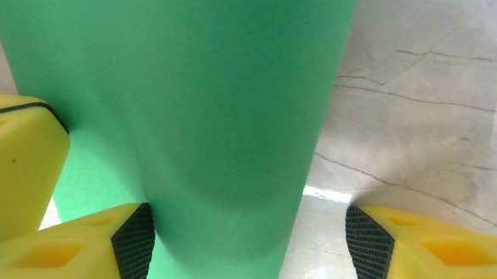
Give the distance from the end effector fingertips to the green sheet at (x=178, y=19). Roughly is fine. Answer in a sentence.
The green sheet is 58 mm away.
